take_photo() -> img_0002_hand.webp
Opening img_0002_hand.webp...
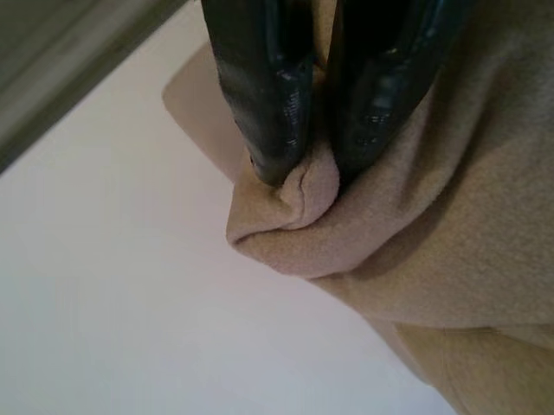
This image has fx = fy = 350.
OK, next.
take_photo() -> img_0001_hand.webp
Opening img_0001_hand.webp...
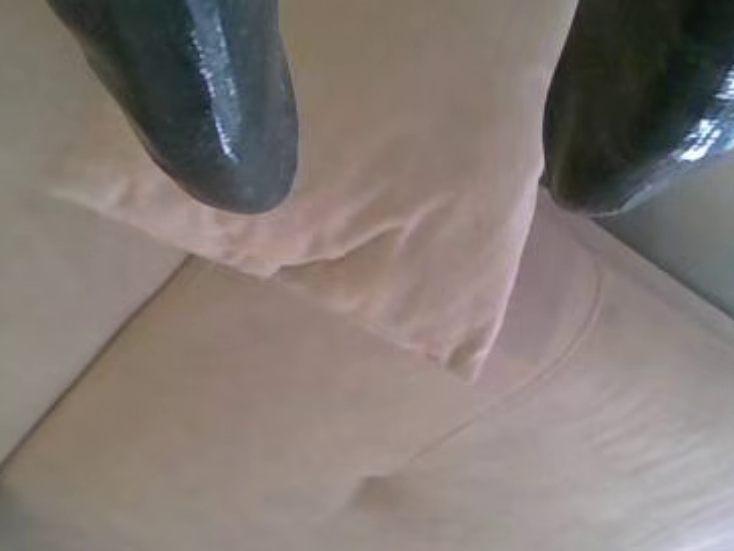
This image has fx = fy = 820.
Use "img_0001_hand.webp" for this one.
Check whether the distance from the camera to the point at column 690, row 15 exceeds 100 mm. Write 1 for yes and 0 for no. 0
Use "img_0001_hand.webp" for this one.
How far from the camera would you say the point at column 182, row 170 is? About 83 mm.
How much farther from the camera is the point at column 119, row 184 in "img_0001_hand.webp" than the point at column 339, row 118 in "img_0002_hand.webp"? 369 mm.
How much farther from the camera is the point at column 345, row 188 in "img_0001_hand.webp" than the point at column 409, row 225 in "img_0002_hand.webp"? 333 mm.
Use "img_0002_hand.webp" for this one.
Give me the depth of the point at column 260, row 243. About 93 mm.
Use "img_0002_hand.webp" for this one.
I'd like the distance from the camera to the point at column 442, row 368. About 109 mm.
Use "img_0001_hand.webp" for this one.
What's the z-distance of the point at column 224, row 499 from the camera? About 827 mm.
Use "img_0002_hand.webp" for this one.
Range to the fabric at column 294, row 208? About 80 mm.
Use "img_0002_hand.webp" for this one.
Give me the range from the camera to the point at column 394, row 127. About 65 mm.
